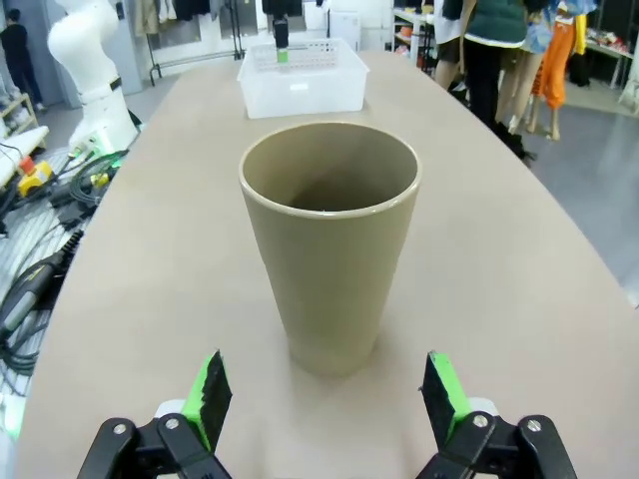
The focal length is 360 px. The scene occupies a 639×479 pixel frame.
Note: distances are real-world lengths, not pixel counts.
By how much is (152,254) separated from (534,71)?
2261mm

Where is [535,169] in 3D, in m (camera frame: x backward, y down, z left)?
(-2.010, -0.523, -1.360)

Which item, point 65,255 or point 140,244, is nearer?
point 140,244

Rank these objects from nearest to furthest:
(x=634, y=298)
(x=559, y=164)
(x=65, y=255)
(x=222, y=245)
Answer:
(x=222, y=245) < (x=65, y=255) < (x=634, y=298) < (x=559, y=164)

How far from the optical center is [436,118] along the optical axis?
1.809 ft

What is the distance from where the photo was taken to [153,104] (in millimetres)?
2882

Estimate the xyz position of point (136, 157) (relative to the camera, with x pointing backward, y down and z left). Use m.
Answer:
(-0.497, -0.145, 0.289)

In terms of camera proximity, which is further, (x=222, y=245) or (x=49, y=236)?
(x=49, y=236)

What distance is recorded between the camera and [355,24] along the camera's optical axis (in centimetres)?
330.2

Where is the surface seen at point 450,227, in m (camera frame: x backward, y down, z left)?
(-0.363, -0.025, -0.133)

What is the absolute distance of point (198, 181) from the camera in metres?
0.436

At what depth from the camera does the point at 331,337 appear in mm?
208

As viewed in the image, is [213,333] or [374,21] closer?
[213,333]

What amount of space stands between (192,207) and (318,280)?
283mm

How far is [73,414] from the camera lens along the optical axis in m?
0.222

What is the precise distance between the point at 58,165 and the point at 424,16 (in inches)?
106.71

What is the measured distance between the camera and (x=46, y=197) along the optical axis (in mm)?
686

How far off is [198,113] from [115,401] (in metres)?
0.518

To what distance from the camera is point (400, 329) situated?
28.1 centimetres

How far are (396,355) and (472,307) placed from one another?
84mm

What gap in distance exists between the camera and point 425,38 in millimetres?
2437

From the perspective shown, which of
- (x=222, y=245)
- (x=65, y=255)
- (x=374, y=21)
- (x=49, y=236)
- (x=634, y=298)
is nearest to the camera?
(x=222, y=245)

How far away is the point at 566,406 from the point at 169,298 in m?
0.350
